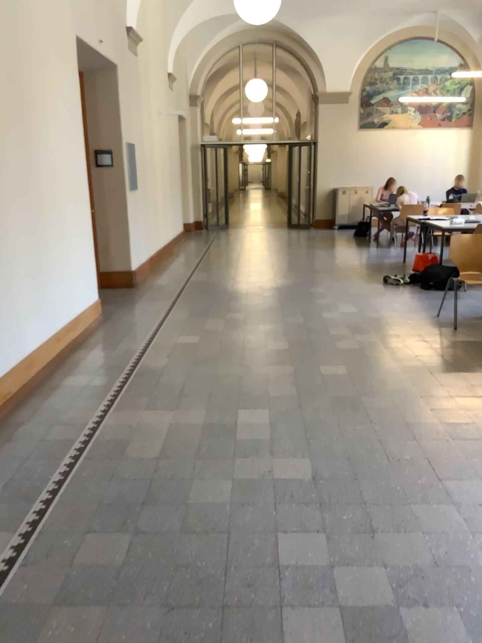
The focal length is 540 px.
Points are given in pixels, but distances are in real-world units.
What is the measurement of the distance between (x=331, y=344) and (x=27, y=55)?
3.22 m

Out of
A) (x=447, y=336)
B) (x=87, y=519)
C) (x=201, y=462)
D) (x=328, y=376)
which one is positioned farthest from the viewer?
(x=447, y=336)

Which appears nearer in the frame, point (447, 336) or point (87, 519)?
point (87, 519)

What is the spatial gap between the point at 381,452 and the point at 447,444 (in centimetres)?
37

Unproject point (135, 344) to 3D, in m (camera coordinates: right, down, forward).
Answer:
(-0.91, 0.26, 4.69)

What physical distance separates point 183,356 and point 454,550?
8.71 feet

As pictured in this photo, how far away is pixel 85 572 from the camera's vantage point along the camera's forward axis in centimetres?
203

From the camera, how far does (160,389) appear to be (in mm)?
3750

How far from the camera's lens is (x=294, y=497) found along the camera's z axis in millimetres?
2486

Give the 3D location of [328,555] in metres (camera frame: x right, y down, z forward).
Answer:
(0.35, 0.94, 2.11)

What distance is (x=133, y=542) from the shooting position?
2.19m

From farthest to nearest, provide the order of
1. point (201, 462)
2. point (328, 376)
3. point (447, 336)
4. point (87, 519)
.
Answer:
point (447, 336)
point (328, 376)
point (201, 462)
point (87, 519)

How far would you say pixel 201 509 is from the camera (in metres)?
2.40

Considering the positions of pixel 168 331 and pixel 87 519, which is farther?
pixel 168 331

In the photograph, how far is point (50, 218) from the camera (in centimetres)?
424

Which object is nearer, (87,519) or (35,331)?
(87,519)

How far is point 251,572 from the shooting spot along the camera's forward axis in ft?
6.63

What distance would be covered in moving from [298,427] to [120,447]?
1.03 metres

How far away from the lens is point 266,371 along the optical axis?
13.2 ft

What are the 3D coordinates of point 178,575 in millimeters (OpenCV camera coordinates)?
(-230, 973, 2014)

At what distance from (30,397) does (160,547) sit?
1.92 metres

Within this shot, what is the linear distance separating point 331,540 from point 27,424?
1.99 meters

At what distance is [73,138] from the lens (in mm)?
4715
